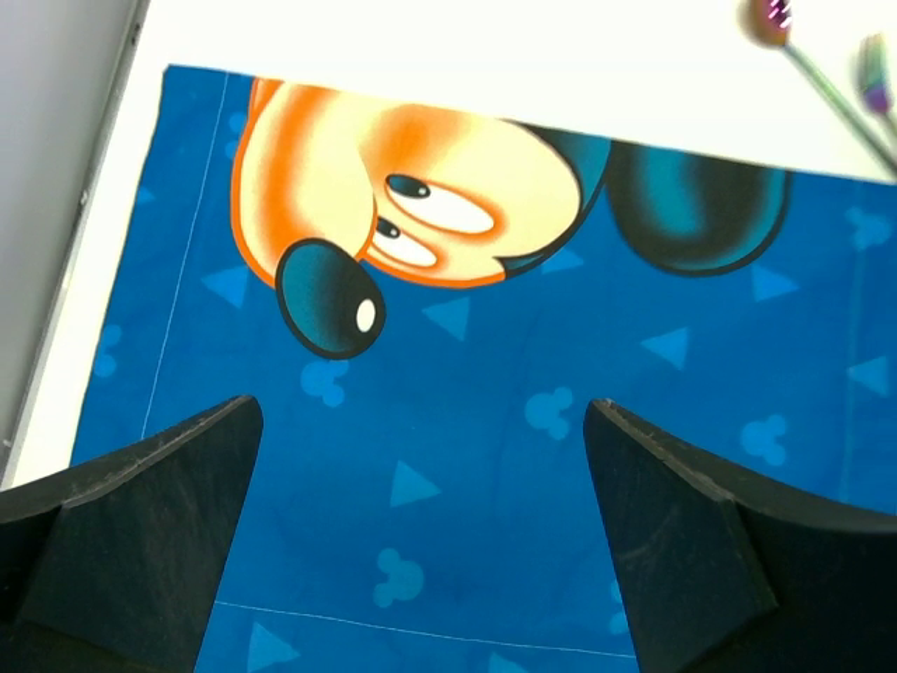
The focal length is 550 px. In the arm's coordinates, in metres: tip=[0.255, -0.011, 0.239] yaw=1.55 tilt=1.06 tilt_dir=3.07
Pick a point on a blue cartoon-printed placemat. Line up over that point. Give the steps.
Blue cartoon-printed placemat: at (418, 533)
Going straight down, the gripper lands at: (411, 428)
Offset right in the image ≈ 0.005 m
Offset up in the image ≈ -0.068 m
Image right, in the arm's axes = (cos(yaw), sin(yaw)) = (cos(1.55), sin(1.55)) = (0.021, 1.000)
Image up, in the arm's axes = (-sin(yaw), cos(yaw)) = (-1.000, 0.021)
Move = offset right × image right + offset up × image up = 0.005 × (0.021, 1.000) + (-0.068) × (-1.000, 0.021) = (0.068, 0.004) m
Target = tip + move = (0.255, -0.011) + (0.068, 0.004) = (0.323, -0.007) m
Length of the move = √(0.068² + 0.004²) = 0.068 m
Lined up before the move (within 0.02 m)? 0.068 ≥ 0.02, so no
